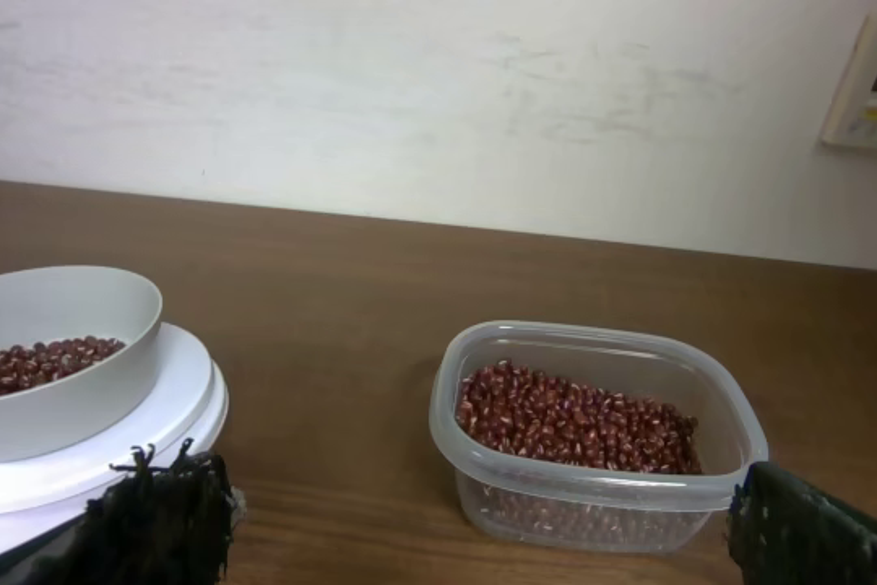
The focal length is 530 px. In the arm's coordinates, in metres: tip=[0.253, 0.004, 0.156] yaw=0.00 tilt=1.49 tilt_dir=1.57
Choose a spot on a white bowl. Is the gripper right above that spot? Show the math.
White bowl: pixel (44, 306)
Spot straight below the gripper: below the image
Gap right in the image ≈ -0.252 m
Gap up in the image ≈ 0.191 m
Image right, in the arm's axes = (cos(yaw), sin(yaw)) = (cos(0.00), sin(0.00)) = (1.000, 0.000)
Image up, in the arm's axes = (-sin(yaw), cos(yaw)) = (0.000, 1.000)
Move = gap right × image right + gap up × image up = -0.252 × (1.000, 0.000) + 0.191 × (0.000, 1.000) = (-0.252, 0.191) m
New position = tip + move = (0.253, 0.004) + (-0.252, 0.191) = (0.001, 0.195) m
Length of the move = √((-0.252)² + 0.191²) = 0.316 m
Lined up (within 0.02 m)? 0.316 ≥ 0.02, so no
